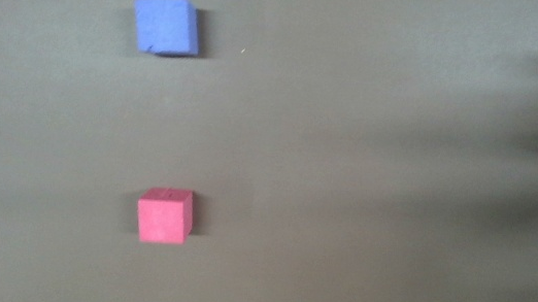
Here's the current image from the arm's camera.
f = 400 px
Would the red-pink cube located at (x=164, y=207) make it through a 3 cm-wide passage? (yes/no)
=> No.
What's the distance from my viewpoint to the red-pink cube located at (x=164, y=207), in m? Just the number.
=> 0.528
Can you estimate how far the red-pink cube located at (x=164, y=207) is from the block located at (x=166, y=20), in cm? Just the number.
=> 23.1
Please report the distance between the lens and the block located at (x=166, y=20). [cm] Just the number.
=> 46.4
